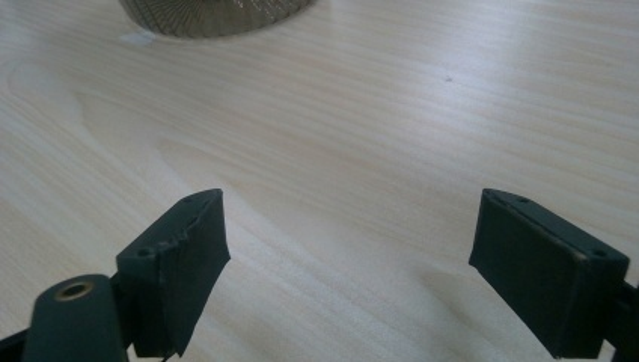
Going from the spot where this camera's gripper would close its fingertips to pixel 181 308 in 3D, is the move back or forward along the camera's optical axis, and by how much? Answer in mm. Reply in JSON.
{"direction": "back", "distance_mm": 44}

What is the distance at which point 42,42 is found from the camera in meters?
0.250

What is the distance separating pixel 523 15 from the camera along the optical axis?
223 millimetres

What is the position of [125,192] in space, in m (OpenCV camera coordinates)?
(-0.093, 0.005, 0.157)

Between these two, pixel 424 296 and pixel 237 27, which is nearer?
pixel 424 296

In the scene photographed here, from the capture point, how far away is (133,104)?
196 mm

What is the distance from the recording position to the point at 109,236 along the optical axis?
143 mm

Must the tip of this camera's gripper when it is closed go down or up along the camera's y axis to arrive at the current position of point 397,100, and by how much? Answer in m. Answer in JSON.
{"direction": "up", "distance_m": 0.051}

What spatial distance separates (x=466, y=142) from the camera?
0.523 ft

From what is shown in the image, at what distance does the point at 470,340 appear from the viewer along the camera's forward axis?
4.27 inches

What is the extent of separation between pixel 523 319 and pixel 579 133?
126 mm

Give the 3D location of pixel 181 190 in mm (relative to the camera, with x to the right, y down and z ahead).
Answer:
(-65, 4, 155)

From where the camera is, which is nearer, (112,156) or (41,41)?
(112,156)

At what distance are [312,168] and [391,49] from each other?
0.352ft

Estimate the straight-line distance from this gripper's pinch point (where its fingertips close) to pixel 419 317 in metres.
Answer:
0.049

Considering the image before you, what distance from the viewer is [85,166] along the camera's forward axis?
0.554 ft

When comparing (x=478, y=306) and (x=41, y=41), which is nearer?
(x=478, y=306)

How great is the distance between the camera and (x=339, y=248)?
0.131m

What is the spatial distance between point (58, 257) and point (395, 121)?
168 millimetres

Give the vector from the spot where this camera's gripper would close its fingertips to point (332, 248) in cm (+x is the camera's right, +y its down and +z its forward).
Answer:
(-0.3, 2.0, 1.9)

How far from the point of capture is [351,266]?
127 mm

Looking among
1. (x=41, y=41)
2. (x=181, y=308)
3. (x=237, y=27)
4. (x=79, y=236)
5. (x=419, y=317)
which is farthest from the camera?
(x=41, y=41)

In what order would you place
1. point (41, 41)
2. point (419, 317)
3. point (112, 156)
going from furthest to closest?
point (41, 41) > point (112, 156) > point (419, 317)

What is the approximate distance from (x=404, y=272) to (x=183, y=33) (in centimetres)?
21.9

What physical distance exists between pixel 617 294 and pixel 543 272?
0.039 ft

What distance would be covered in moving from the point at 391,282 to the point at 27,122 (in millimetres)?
225

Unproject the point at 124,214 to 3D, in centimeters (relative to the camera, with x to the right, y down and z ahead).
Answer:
(-8.9, 1.5, 14.9)
